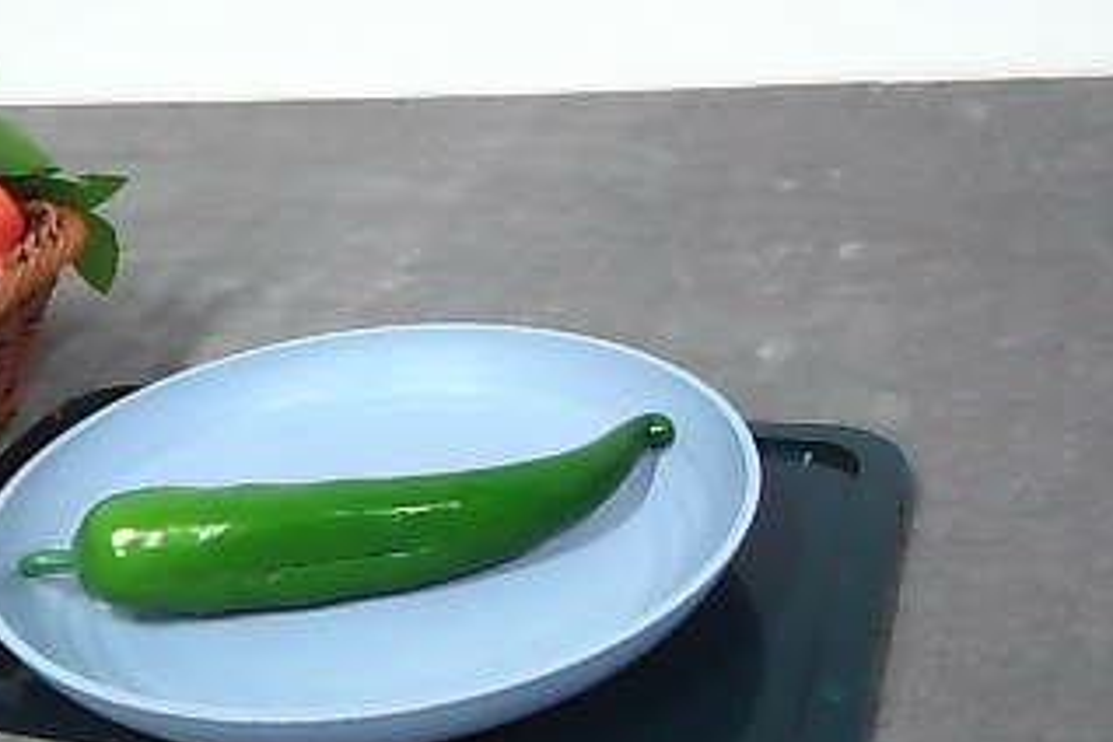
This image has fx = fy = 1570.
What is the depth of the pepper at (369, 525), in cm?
40.3
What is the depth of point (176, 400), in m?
0.462
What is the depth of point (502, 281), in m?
0.572
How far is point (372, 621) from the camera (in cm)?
39.1
